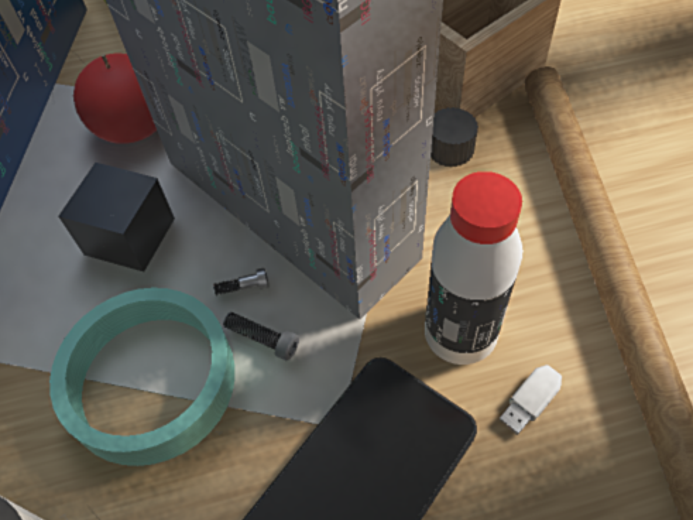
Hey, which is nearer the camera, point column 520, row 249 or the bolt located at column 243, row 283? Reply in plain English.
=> Weighing point column 520, row 249 against the bolt located at column 243, row 283 for camera distance, the nearer is point column 520, row 249.
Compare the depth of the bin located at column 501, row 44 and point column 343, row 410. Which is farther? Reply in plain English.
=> In terms of distance to the camera, between the bin located at column 501, row 44 and point column 343, row 410 the larger belongs to the bin located at column 501, row 44.
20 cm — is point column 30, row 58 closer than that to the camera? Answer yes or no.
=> no
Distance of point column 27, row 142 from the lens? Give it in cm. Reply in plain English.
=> From the look of it, point column 27, row 142 is 49.1 cm from the camera.
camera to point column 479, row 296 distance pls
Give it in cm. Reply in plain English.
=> Point column 479, row 296 is at a depth of 32.7 cm.
